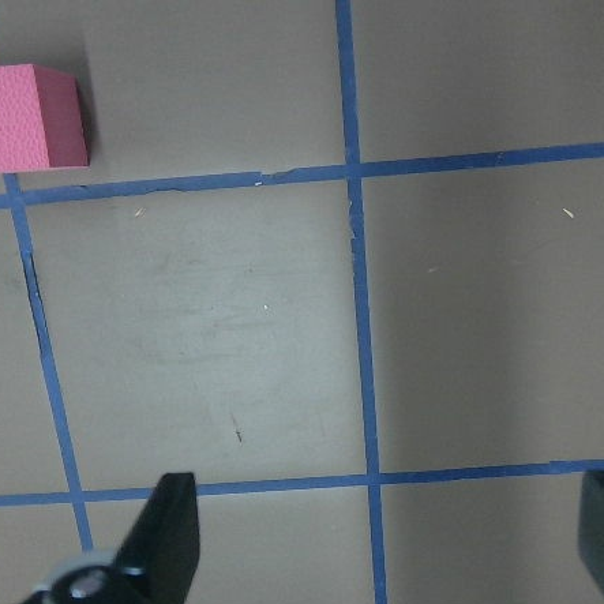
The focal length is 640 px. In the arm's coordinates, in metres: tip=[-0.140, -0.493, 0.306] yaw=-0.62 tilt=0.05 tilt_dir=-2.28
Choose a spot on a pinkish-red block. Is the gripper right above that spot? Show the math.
Pinkish-red block: at (11, 116)
Going straight down, the gripper lands at: (370, 270)
Offset right in the picture ≈ -0.209 m
Offset up in the picture ≈ 0.103 m
Picture right, in the arm's axes = (cos(yaw), sin(yaw)) = (cos(-0.62), sin(-0.62)) = (0.814, -0.581)
Picture up, in the arm's axes = (-sin(yaw), cos(yaw)) = (0.581, 0.814)
Move = offset right × picture right + offset up × picture up = -0.209 × (0.814, -0.581) + 0.103 × (0.581, 0.814) = (-0.110, 0.205) m
New position = tip + move = (-0.140, -0.493) + (-0.110, 0.205) = (-0.250, -0.288) m
Distance to move = √((-0.110)² + 0.205²) = 0.233 m
Lined up (within 0.02 m)? 0.233 ≥ 0.02, so no
